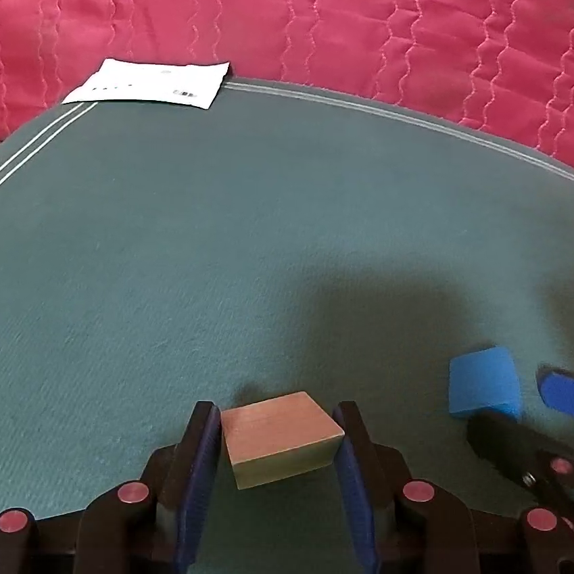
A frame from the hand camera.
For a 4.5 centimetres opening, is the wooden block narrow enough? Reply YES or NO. YES
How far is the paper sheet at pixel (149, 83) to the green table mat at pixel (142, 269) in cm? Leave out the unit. 25.8
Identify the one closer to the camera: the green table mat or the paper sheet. green table mat
